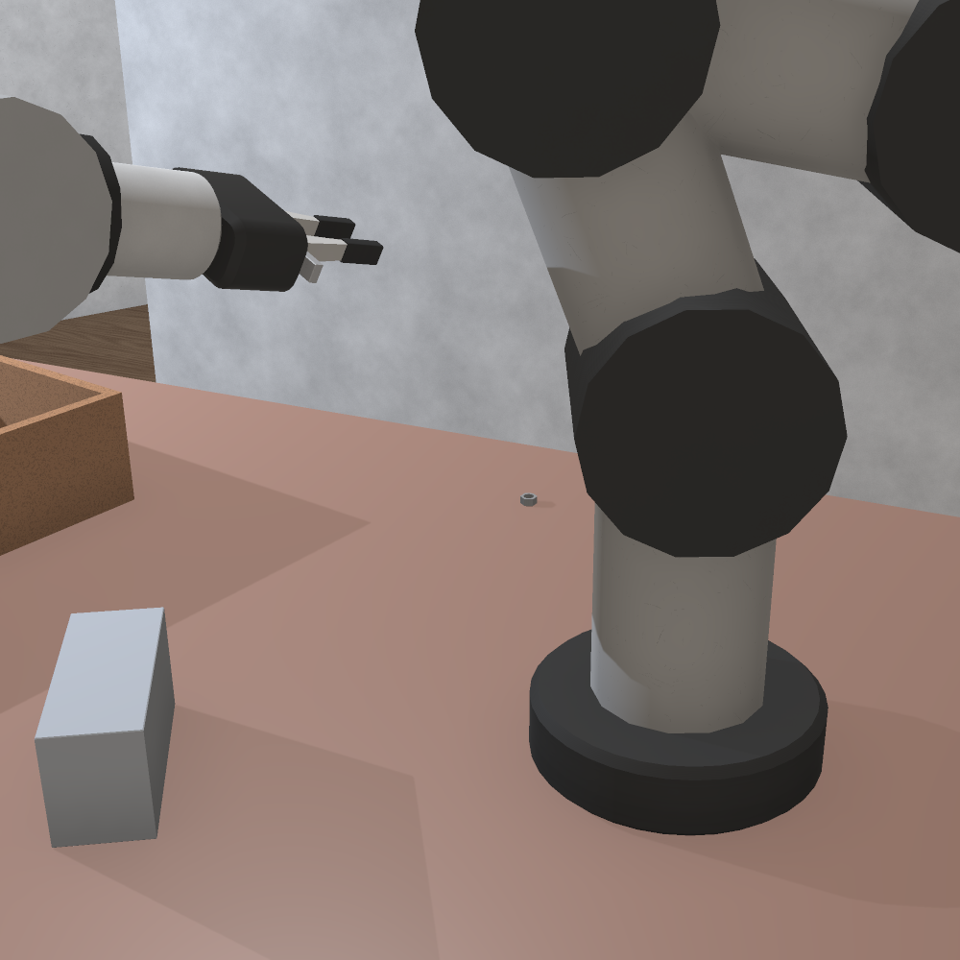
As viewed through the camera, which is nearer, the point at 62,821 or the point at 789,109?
the point at 789,109

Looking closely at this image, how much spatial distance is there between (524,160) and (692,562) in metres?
0.180

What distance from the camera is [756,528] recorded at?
0.545 meters

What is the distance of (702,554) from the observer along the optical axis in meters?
0.550

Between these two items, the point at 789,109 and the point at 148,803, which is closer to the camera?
the point at 789,109

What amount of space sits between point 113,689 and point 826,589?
405 mm

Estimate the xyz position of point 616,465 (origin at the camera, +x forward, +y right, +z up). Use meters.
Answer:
(0.536, 0.052, 0.006)

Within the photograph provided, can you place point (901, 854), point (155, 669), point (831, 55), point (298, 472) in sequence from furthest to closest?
point (298, 472)
point (155, 669)
point (901, 854)
point (831, 55)

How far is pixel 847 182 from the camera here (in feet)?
3.857

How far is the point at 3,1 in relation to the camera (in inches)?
136.95

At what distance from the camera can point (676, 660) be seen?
1.931 feet

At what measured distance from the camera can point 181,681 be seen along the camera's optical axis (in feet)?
2.339

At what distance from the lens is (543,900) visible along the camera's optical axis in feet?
1.828

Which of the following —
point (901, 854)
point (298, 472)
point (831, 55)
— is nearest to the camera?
point (831, 55)

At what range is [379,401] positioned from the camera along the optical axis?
146.6 cm

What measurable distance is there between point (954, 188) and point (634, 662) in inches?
9.07

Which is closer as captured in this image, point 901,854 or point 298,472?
point 901,854

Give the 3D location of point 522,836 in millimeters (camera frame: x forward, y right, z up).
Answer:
(595, 18, -152)

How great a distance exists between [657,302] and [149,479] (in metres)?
0.521

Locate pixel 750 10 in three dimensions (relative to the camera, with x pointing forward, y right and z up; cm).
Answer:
(49.8, 9.6, 16.7)

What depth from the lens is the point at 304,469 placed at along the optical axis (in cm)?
96.6

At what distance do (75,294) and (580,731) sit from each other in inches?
12.00

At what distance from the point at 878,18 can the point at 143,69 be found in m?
1.087
